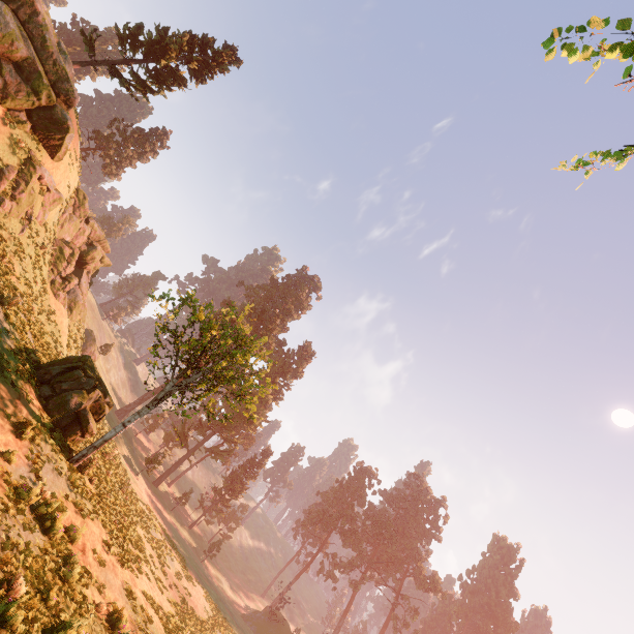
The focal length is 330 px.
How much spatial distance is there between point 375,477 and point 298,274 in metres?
42.4

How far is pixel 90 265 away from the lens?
2957 centimetres

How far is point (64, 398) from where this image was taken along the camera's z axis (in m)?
14.0

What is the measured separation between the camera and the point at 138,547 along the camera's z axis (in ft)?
62.1

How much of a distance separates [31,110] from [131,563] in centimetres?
2389

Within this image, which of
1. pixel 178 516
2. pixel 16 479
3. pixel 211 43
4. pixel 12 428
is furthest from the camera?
pixel 178 516

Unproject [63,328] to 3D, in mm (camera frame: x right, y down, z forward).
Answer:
(-18721, 818, 24549)

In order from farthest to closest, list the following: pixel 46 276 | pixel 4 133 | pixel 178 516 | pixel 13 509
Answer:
pixel 178 516
pixel 46 276
pixel 4 133
pixel 13 509

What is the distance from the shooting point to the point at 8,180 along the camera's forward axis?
1747 centimetres

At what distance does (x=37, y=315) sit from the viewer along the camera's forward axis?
2133 centimetres

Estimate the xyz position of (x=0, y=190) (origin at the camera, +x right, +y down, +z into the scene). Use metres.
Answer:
(-16.47, -6.58, 17.24)

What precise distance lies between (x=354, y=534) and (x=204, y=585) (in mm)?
31352

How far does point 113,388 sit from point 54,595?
6489 centimetres

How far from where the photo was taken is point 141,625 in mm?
11093

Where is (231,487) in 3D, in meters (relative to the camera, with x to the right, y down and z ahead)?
(-13.58, 26.94, 52.64)

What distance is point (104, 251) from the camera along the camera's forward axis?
31699mm

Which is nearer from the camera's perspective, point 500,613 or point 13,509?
point 13,509

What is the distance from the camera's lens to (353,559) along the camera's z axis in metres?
56.7

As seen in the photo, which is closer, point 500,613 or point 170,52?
point 170,52

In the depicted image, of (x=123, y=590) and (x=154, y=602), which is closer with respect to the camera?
(x=123, y=590)

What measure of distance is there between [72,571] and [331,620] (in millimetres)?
91991

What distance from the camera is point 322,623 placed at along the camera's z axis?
77.2 metres

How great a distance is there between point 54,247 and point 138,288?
6320 cm
